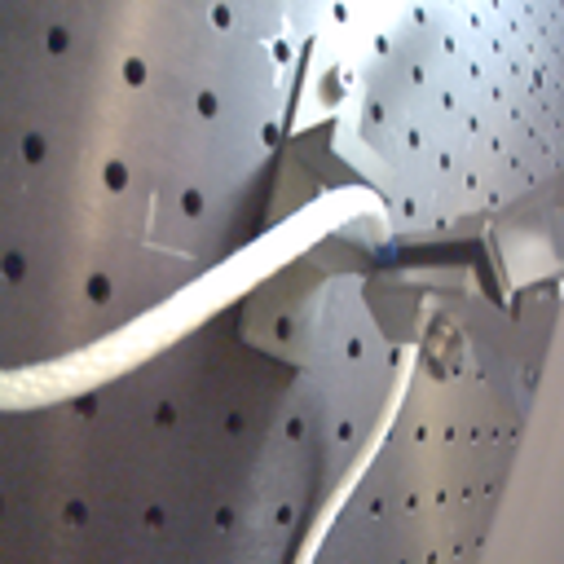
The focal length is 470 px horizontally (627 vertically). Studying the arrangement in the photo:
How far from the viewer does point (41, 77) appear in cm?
11.0

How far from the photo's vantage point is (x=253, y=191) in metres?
0.150

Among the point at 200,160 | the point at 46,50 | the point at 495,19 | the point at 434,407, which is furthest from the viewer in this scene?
the point at 495,19

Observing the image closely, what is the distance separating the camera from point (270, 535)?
15.4cm

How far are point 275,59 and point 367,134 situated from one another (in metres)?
0.047

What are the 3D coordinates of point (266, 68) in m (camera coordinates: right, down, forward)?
(-0.007, -0.056, 0.152)

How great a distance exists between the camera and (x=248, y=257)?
0.322 feet

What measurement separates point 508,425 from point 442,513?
7.3cm

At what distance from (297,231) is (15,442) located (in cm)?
8.5

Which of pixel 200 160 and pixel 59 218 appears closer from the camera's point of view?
pixel 59 218

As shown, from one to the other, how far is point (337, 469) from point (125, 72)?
0.426ft

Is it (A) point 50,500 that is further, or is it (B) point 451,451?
(B) point 451,451

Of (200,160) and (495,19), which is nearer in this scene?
(200,160)

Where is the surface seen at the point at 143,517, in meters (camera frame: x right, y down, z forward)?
(-0.043, 0.052, 0.128)

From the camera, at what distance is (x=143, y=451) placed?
128mm

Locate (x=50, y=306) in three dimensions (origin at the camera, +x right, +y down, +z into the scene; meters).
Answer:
(-0.063, 0.004, 0.113)

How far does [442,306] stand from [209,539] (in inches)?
3.62

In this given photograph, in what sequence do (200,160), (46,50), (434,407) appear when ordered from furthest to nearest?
1. (434,407)
2. (200,160)
3. (46,50)

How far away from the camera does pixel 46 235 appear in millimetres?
112

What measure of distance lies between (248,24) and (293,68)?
20 mm

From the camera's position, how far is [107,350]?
0.088 m

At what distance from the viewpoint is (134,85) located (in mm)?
136

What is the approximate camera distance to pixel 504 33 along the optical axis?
0.837 feet
